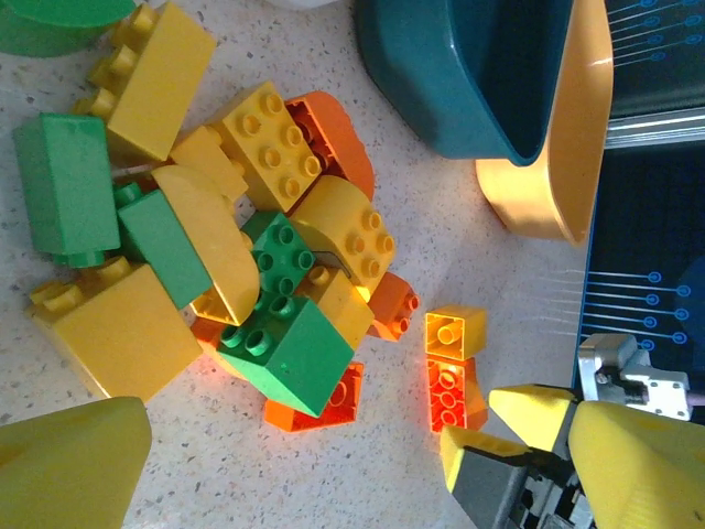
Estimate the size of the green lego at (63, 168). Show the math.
True span: about 4.2 cm
Endpoints: (56, 115), (77, 267)
Apparent span = sqrt((77 - 56)^2 + (267 - 115)^2) = 153 px
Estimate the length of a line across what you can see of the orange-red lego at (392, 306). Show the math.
True span: about 3.6 cm
Endpoints: (377, 336), (405, 281)
Apparent span = sqrt((405 - 377)^2 + (336 - 281)^2) = 62 px
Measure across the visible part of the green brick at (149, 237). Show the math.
True span: about 4.2 cm
Endpoints: (121, 187), (187, 303)
Apparent span = sqrt((187 - 121)^2 + (303 - 187)^2) = 133 px
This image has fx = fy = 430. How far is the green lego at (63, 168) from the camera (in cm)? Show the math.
Depth = focal length * true span / apparent span = 430 * 4.2 / 153 = 11.8 cm
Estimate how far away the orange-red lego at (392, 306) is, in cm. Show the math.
Depth = focal length * true span / apparent span = 430 * 3.6 / 62 = 25.0 cm
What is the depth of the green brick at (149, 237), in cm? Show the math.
Depth = focal length * true span / apparent span = 430 * 4.2 / 133 = 13.6 cm
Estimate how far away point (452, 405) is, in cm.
32.4
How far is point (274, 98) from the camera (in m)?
0.181
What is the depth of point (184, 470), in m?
0.182
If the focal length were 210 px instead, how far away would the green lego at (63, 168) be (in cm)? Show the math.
Depth = focal length * true span / apparent span = 210 * 4.2 / 153 = 5.8 cm
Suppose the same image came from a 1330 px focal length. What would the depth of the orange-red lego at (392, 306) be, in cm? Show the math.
Depth = focal length * true span / apparent span = 1330 * 3.6 / 62 = 77.2 cm
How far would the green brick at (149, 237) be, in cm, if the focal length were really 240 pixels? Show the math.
Depth = focal length * true span / apparent span = 240 * 4.2 / 133 = 7.6 cm
